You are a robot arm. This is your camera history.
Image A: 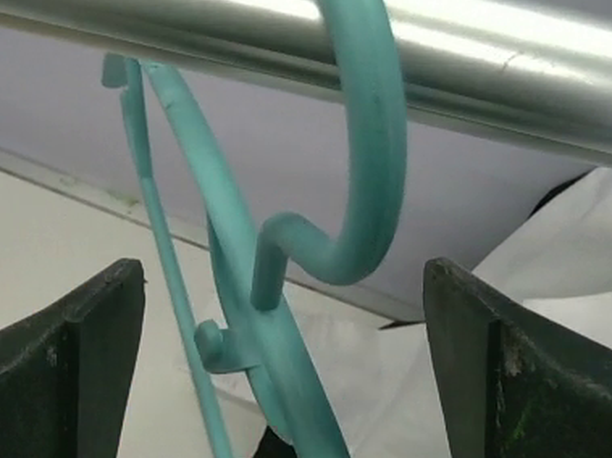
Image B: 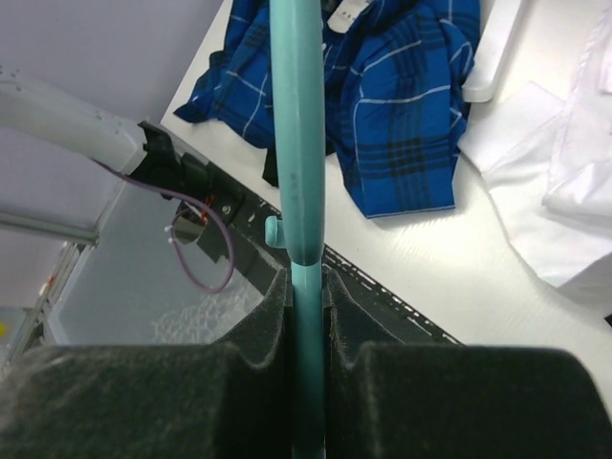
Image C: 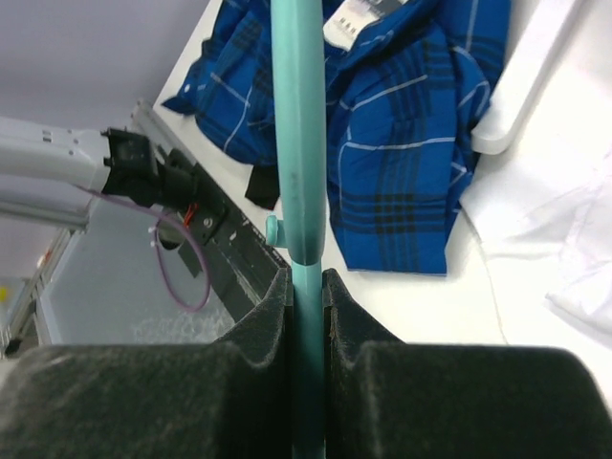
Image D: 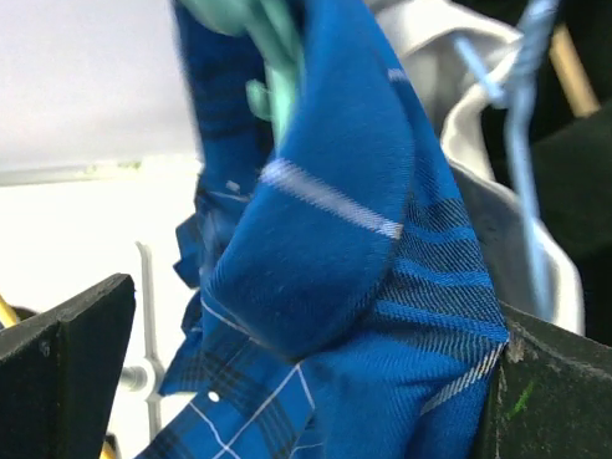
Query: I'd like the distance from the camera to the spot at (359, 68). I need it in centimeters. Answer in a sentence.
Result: The distance from the camera to the spot at (359, 68) comes out to 10.5 cm.
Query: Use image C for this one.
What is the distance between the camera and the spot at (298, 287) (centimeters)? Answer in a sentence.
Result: Relative to the camera, the spot at (298, 287) sits at a depth of 11.3 cm.
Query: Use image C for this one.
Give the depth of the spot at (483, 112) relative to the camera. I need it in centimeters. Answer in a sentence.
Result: The camera sees the spot at (483, 112) at a depth of 33.3 cm.
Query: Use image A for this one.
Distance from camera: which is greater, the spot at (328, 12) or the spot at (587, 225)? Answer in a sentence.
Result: For the spot at (328, 12) versus the spot at (587, 225), the deeper object is the spot at (587, 225).
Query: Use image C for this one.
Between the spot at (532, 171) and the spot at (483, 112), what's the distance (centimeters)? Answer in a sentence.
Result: The straight-line distance between the spot at (532, 171) and the spot at (483, 112) is 6.7 cm.
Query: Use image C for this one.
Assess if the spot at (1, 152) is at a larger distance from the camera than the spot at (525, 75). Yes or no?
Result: Yes.
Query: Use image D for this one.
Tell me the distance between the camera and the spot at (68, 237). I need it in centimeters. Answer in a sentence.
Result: The image puts the spot at (68, 237) at a depth of 69.8 cm.
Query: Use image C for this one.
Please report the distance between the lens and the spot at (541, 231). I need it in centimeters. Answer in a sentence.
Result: The spot at (541, 231) has a depth from the camera of 31.0 cm.
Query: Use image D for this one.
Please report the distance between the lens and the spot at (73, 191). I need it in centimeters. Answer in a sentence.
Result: The image puts the spot at (73, 191) at a depth of 73.4 cm.
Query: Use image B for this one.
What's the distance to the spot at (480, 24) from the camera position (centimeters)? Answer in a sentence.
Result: From the look of it, the spot at (480, 24) is 42.5 cm from the camera.
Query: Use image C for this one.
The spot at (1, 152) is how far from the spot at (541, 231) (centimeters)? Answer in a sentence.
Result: Between the spot at (541, 231) and the spot at (1, 152), the distance is 53.6 cm.
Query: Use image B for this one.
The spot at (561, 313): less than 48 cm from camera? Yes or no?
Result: Yes.
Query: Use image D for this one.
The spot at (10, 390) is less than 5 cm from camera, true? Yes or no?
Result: No.
